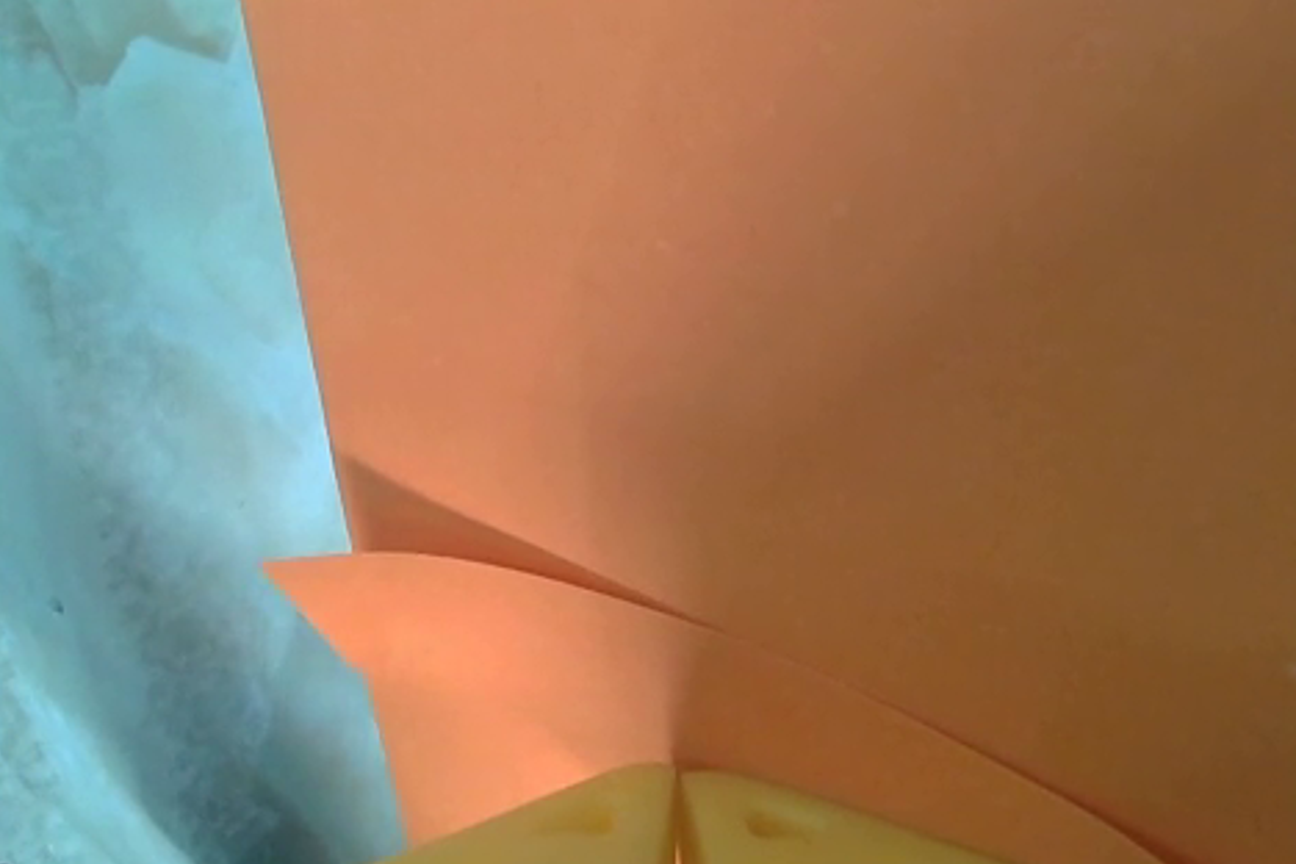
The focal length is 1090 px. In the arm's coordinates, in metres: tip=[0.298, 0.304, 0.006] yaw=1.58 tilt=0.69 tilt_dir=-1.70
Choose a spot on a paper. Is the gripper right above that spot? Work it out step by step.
Paper: at (962, 198)
Where the gripper would land: (692, 813)
Gap right in the picture ≈ 0.022 m
Gap up in the picture ≈ 0.056 m
Picture right, in the arm's axes = (cos(yaw), sin(yaw)) = (cos(1.58), sin(1.58)) = (-0.009, 1.000)
Picture up, in the arm's axes = (-sin(yaw), cos(yaw)) = (-1.000, -0.009)
Move = gap right × picture right + gap up × picture up = 0.022 × (-0.009, 1.000) + 0.056 × (-1.000, -0.009) = (-0.056, 0.021) m
Goal = tip + move = (0.298, 0.304) + (-0.056, 0.021) = (0.242, 0.325) m
Length of the move = √((-0.056)² + 0.021²) = 0.060 m
Lined up (within 0.02 m)? 0.060 ≥ 0.02, so no
